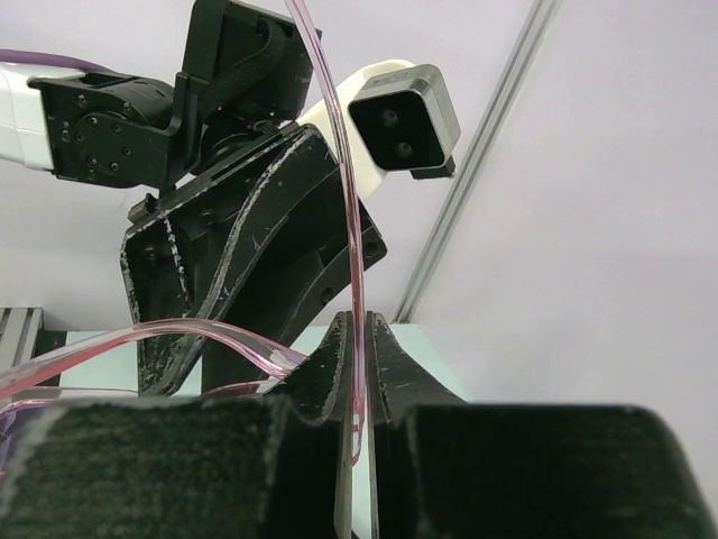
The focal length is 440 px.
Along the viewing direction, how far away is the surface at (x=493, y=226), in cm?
83.7 centimetres, roughly.
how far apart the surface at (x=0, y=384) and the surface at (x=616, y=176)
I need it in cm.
Looks like 71.1 centimetres.
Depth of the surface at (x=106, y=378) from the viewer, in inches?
25.6 inches from the camera.
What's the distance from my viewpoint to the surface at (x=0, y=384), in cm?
It's roughly 16.2 centimetres from the lens.
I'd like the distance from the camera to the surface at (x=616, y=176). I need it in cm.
63.1 centimetres, roughly.
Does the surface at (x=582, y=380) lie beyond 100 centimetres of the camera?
nope
